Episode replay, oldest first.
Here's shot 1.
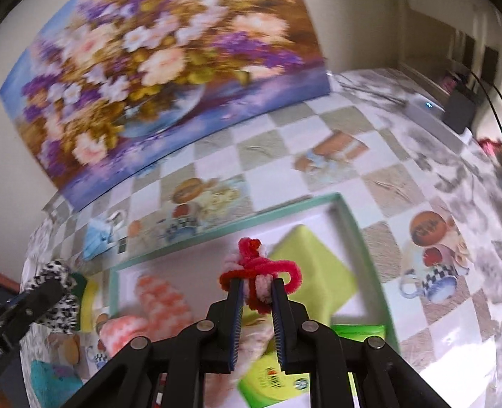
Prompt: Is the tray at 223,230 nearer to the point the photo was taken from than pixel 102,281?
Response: Yep

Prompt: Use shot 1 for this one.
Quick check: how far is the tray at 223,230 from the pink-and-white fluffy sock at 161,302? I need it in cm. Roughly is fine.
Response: 10

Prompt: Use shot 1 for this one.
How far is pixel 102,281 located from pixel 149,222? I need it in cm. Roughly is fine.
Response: 13

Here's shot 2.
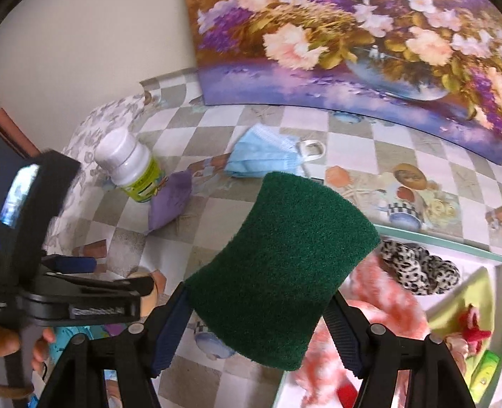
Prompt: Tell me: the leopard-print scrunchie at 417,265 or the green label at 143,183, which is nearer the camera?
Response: leopard-print scrunchie

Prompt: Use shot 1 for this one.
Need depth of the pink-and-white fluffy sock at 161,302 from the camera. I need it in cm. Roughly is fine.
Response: 19

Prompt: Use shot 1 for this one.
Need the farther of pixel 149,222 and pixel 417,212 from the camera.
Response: pixel 149,222

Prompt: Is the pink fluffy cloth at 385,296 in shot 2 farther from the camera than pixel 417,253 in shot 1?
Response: Nope

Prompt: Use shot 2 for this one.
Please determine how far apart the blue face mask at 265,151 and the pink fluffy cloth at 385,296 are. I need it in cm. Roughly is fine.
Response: 19

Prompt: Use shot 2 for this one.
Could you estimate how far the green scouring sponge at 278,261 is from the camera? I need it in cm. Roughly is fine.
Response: 10

